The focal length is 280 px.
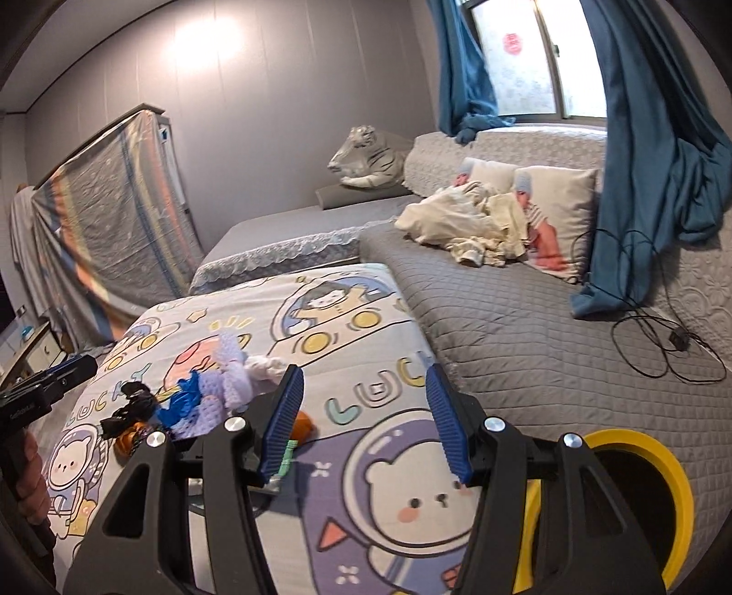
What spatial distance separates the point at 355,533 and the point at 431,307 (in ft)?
2.020

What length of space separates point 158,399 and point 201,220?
2.219 metres

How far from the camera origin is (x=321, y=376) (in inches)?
14.34

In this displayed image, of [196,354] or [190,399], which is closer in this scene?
[190,399]

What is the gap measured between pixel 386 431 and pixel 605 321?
63.9 cm

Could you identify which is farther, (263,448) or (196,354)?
(196,354)

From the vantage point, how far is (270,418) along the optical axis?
83 mm

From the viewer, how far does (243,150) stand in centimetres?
193.1

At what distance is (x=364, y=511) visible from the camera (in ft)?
0.641

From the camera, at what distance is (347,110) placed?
6.490 feet

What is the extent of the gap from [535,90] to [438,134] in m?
0.795

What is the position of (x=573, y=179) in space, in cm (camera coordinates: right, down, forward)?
(66.3, -37.8, 65.9)

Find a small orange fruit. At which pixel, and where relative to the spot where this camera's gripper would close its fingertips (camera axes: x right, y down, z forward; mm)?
[303, 424], offset (-67, 97, 143)

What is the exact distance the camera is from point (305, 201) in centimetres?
226.9

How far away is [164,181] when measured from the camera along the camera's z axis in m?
1.467

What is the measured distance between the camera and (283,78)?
1.718 metres

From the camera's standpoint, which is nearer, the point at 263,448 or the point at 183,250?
the point at 263,448

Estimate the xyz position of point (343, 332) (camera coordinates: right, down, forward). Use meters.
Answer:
(-0.034, 0.055, 0.438)
